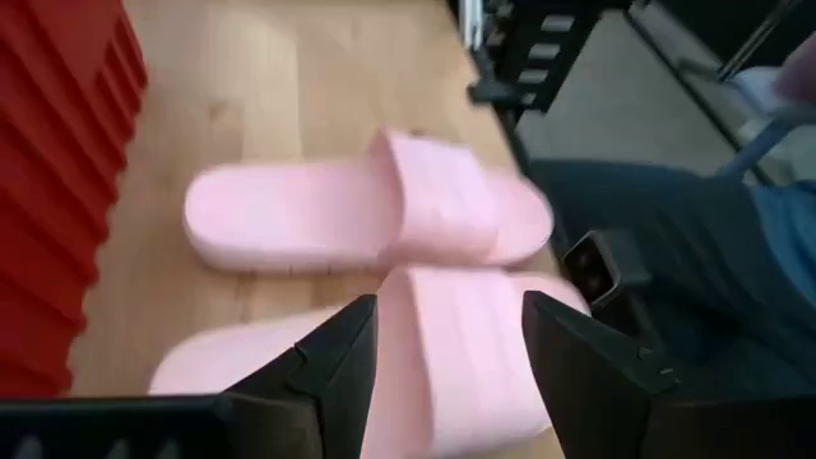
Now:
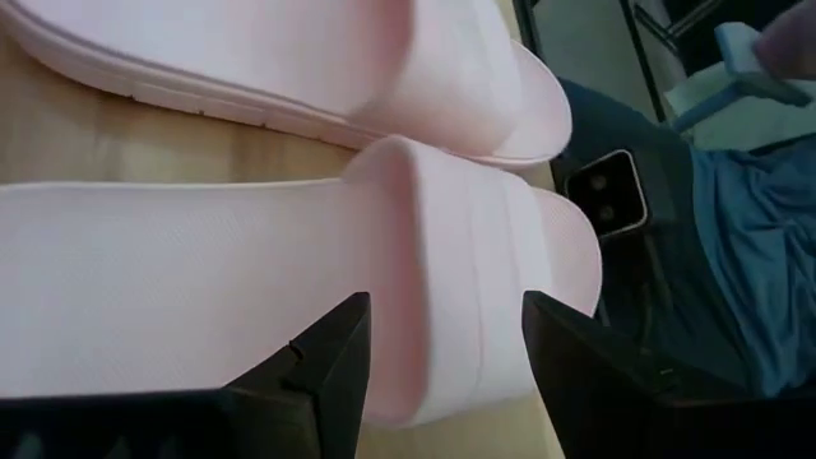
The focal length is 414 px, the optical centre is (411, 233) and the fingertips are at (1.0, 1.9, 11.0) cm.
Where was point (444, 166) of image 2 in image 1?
[435, 280]
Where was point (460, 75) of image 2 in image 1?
[443, 212]
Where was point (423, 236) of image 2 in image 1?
[423, 328]
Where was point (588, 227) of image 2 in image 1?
[575, 298]
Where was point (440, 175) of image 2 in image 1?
[432, 288]
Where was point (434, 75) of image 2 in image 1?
[424, 217]
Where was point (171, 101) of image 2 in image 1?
[273, 270]
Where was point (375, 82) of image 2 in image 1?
[388, 229]
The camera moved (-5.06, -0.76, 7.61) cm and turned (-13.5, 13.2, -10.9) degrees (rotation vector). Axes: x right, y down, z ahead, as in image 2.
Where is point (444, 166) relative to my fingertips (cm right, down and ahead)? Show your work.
Same point in image 1: (435, 280)
Lens distortion: small
With the camera's turn undone = (435, 280) rotated by (13.5, -13.2, 10.9) degrees = (339, 177)
Parallax in x = 339 − 444 = -105 px
Pixels from centre = 339 − 411 = -72 px
Depth = (focal length × move right − pixels from centre × move ahead) / parallax = (414 × (-5.06) − (-72) × 7.61) / (-105) = (-2094.84 − (-547.92)) / (-105) = -1546.92 / (-105) = 14.7 cm
Right of the camera = (x − centre x) × depth / focal length = (444 − 411) × 14.7 / 414 = 1.2 cm
Down from the camera = (y − centre y) × depth / focal length = (166 − 233) × 14.7 / 414 = -2.4 cm
From the fingertips = (right, down, depth) − fingertips = (1.2, -2.4, 14.7) − (1.0, 1.9, 11.0) = (0.2, -4.3, 3.7) cm
Between the fingers? no
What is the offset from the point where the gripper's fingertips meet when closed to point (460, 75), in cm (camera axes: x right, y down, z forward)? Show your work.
Same point in image 1: (443, 212)
Lens distortion: small
With the camera's turn undone = (443, 212) rotated by (13.5, -13.2, 10.9) degrees = (360, 108)
Parallax in x = 360 − 460 = -100 px
Pixels from centre = 360 − 411 = -51 px
Depth = (focal length × move right − pixels from centre × move ahead) / parallax = (414 × (-5.06) − (-51) × 7.61) / (-100) = (-2094.84 − (-388.11)) / (-100) = -1706.73 / (-100) = 17.1 cm
Right of the camera = (x − centre x) × depth / focal length = (460 − 411) × 17.1 / 414 = 2.0 cm
Down from the camera = (y − centre y) × depth / focal length = (75 − 233) × 17.1 / 414 = -6.5 cm
From the fingertips = (right, down, depth) − fingertips = (2.0, -6.5, 17.1) − (1.0, 1.9, 11.0) = (1.0, -8.4, 6.1) cm
Between the fingers? no
